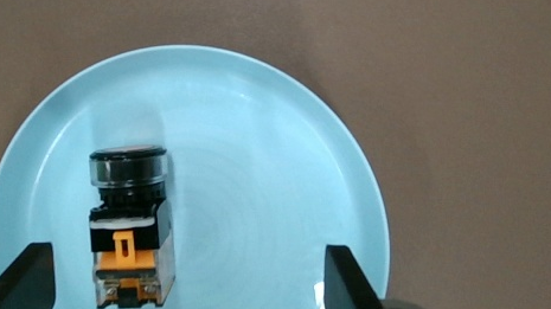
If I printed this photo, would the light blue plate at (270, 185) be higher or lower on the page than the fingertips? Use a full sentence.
In the photo, the light blue plate at (270, 185) appears higher than the fingertips.

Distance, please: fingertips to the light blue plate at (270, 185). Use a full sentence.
The distance from the fingertips to the light blue plate at (270, 185) is 6.7 cm.

